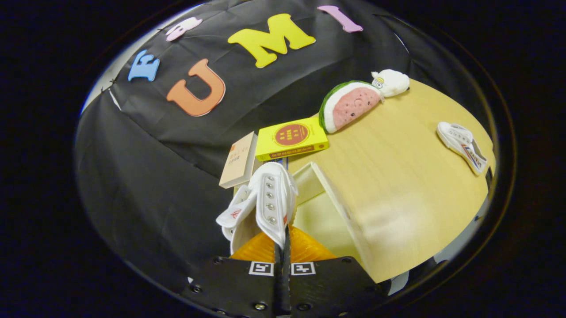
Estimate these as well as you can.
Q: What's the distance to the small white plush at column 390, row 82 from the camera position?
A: Estimated at 14.5 inches.
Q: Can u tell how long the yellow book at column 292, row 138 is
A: It's about 10.2 inches long.
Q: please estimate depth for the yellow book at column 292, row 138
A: About 20.2 inches.
